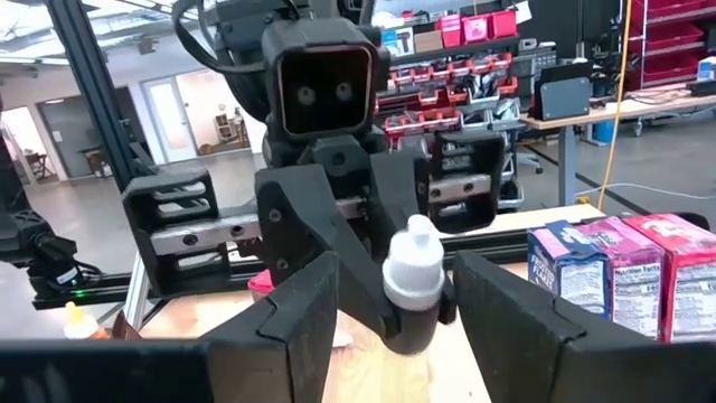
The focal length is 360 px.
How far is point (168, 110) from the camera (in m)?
4.292
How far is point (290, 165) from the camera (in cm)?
18.3
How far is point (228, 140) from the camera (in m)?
4.343
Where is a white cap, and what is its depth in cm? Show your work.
Pixel: (414, 274)
Edge pixels: (384, 263), (441, 263)
Size in the image = 441 − 384 = 57 px
Actual size ≈ 1.7 cm
Distance = focal length × actual size / size in the image = 360 × 1.7 / 57 = 10.7 cm
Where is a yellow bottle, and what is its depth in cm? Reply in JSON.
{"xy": [83, 328], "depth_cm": 38.8}
